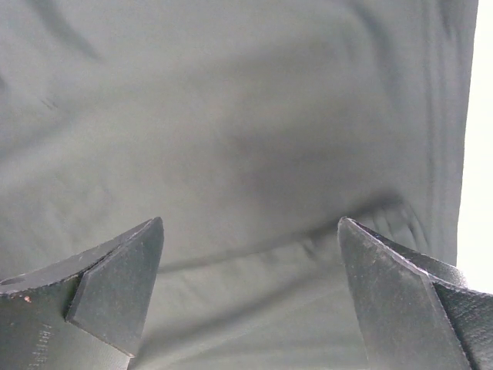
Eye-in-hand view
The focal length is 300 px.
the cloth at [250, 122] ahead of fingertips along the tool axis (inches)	2.5
